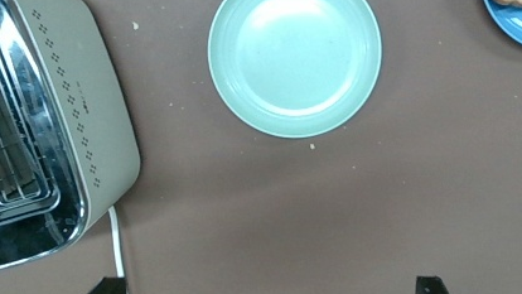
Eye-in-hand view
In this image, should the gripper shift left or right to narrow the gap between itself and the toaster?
left
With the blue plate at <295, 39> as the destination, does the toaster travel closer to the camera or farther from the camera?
farther
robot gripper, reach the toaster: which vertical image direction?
up
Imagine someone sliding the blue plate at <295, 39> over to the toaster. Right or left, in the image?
left
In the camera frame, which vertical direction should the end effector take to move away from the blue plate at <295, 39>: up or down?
down
